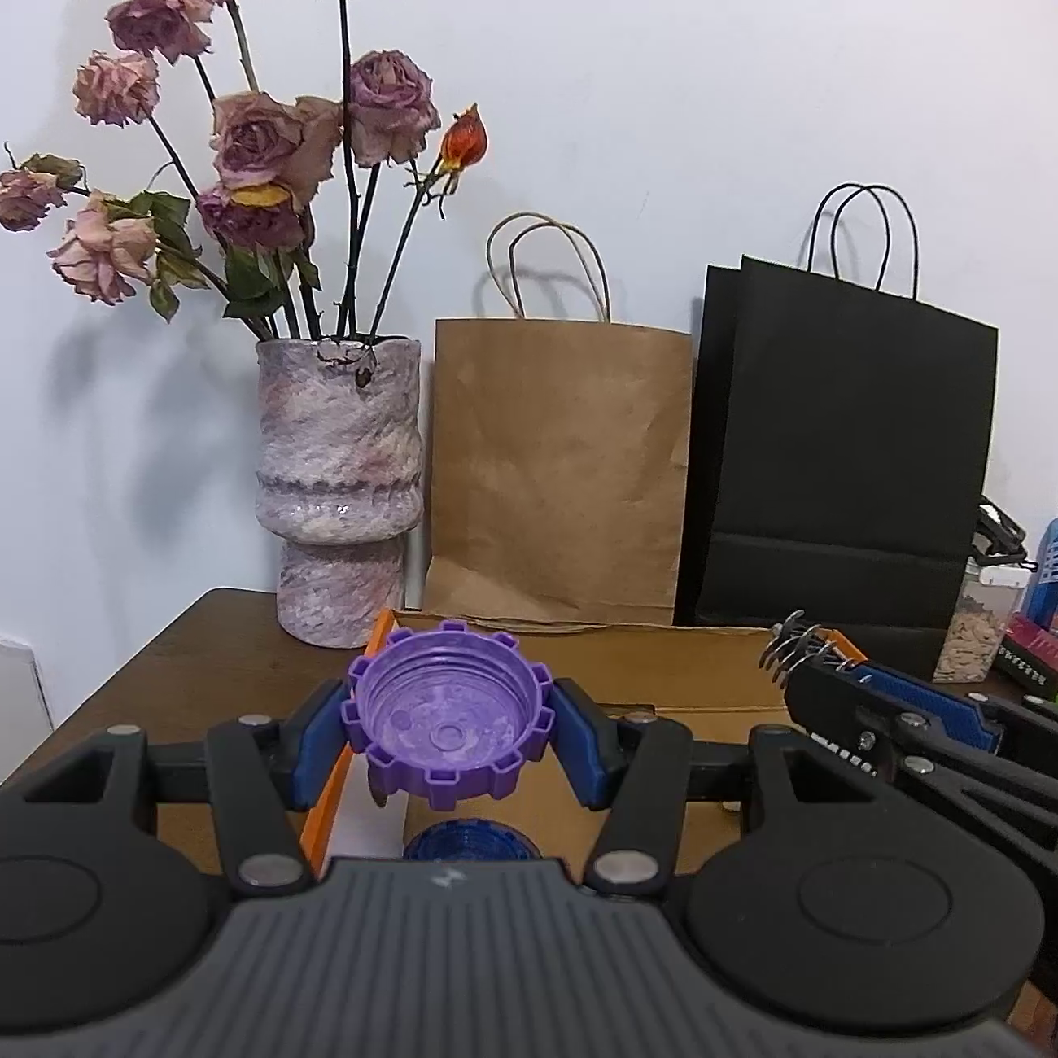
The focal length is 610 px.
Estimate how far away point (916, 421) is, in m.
0.359
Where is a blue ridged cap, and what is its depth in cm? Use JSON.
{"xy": [473, 843], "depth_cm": 26.0}
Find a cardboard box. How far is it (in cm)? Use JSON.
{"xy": [658, 660], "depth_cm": 40.4}
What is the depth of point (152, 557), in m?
0.620
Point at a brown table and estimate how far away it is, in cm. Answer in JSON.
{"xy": [186, 660], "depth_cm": 44.8}
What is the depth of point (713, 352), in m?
0.416
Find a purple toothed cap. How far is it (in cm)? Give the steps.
Pixel: (451, 725)
Opposite edges: (347, 731), (548, 701)
Apparent size = √((548 - 347)² + (731 - 701)²) = 203 px
Physical size ≈ 4.8 cm
Depth = focal length × physical size / apparent size = 610 × 4.8 / 203 = 14.4 cm
